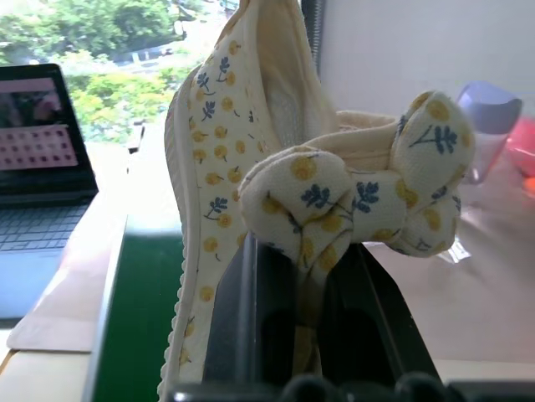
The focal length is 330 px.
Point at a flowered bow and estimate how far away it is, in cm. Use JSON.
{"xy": [309, 205], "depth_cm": 6.2}
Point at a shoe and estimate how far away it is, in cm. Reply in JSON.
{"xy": [253, 102], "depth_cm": 13.6}
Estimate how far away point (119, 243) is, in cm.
34.9
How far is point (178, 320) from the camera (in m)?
0.11
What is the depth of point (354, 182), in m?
0.07
